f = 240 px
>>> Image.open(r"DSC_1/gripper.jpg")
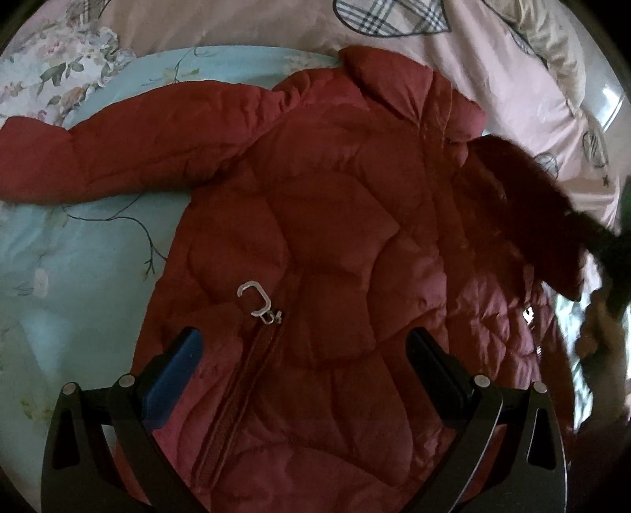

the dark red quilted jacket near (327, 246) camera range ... 179 millimeters.
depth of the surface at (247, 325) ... 148 millimeters.
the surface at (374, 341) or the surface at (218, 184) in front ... The surface at (374, 341).
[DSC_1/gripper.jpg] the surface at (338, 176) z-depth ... 196 millimeters.
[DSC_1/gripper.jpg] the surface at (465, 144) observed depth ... 296 millimeters.
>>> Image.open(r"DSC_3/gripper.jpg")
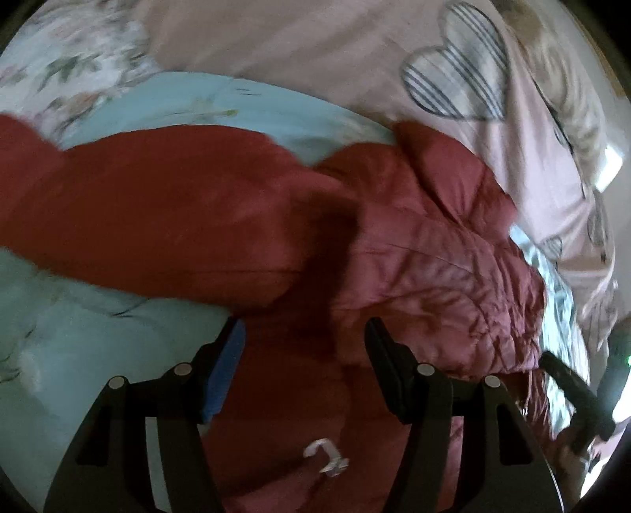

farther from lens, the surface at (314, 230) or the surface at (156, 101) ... The surface at (156, 101).
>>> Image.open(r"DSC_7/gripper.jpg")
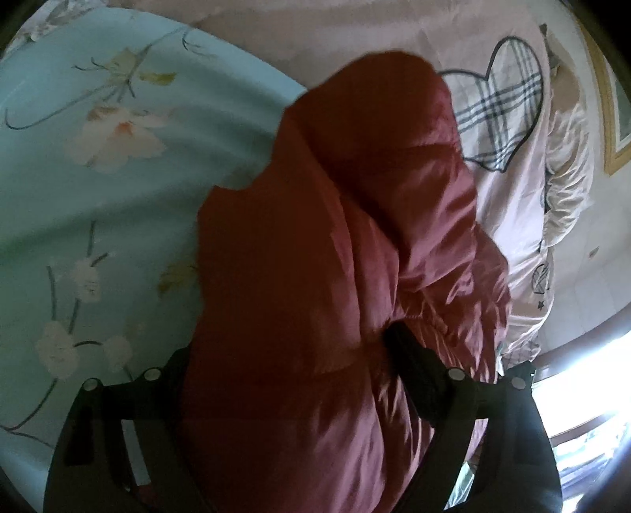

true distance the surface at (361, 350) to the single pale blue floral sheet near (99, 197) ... 154 millimeters.
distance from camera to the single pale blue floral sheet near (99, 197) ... 98 millimeters.
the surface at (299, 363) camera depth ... 72 millimeters.
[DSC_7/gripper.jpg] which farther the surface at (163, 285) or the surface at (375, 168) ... The surface at (163, 285).
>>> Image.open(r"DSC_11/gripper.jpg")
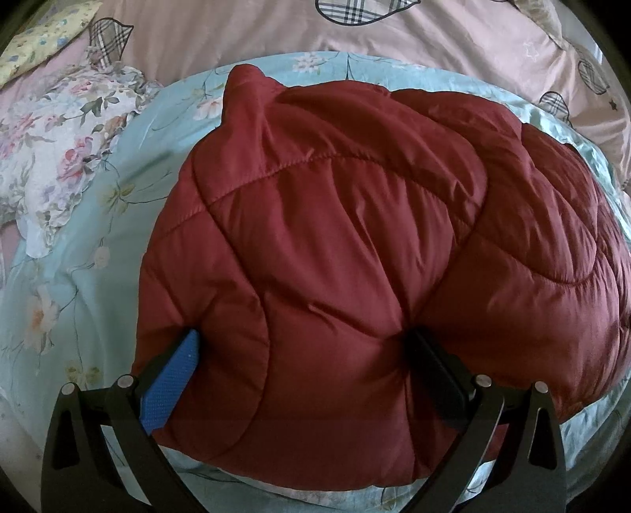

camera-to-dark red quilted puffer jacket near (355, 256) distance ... 102 millimeters.
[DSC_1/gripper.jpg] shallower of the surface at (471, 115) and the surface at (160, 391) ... The surface at (160, 391).
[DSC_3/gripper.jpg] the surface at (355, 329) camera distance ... 156 millimeters.
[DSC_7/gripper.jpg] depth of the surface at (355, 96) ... 95 millimeters.
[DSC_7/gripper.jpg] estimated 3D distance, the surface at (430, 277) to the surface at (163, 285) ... 150 millimeters.
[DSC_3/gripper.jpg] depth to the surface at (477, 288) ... 193 millimeters.
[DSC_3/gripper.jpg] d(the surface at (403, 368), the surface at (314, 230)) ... 114 millimeters.
